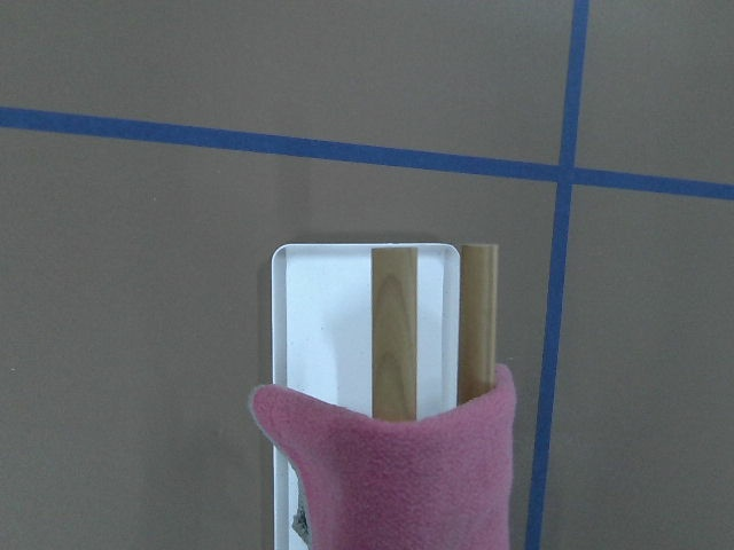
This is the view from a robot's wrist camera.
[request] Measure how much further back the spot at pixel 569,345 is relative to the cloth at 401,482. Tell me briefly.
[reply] 17.2 centimetres.
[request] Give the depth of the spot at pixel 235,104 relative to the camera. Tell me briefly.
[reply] 27.9 centimetres or so.
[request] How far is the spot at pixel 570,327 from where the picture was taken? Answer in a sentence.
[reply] That's 32.7 centimetres.
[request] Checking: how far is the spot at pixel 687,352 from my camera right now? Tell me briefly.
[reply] Roughly 34.5 centimetres.
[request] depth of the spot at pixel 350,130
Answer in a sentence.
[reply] It's roughly 29.1 centimetres from the lens.
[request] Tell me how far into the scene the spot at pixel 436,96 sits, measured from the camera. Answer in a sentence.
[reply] It's about 29.9 centimetres away.
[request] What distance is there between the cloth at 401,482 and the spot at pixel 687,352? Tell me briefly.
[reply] Roughly 27.4 centimetres in a straight line.
